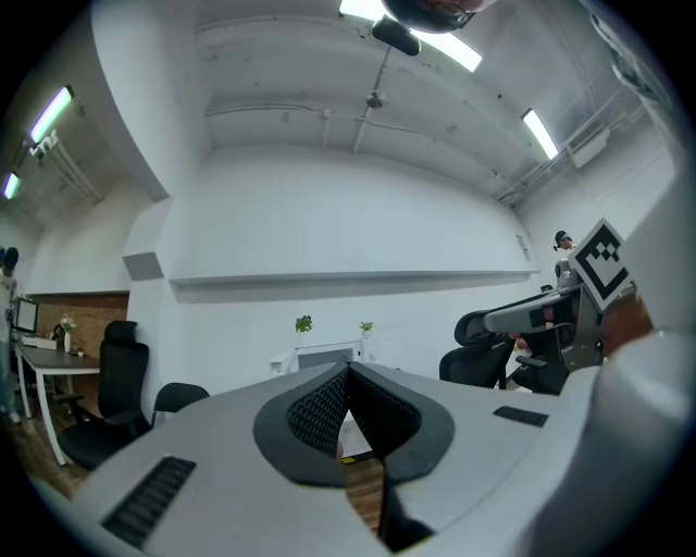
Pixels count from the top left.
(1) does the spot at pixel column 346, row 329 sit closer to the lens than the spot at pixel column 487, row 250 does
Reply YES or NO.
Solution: YES
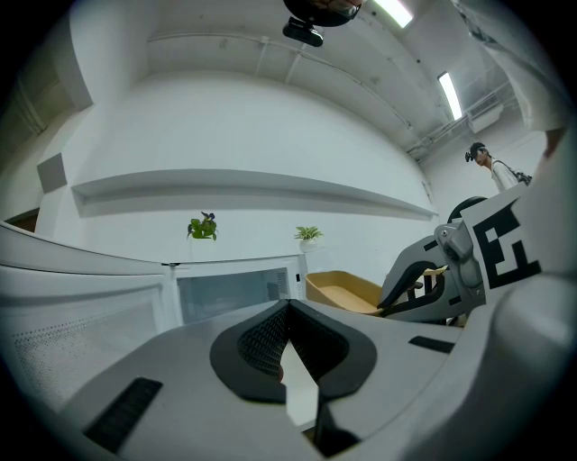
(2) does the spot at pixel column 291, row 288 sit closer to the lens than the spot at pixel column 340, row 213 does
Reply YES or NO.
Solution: YES
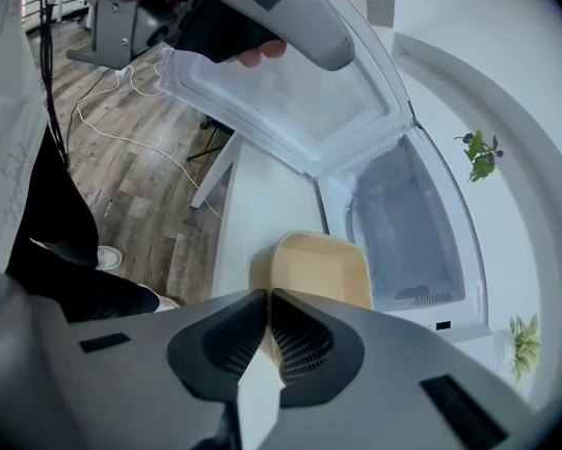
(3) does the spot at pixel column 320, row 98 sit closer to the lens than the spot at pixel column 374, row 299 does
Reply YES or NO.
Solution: YES
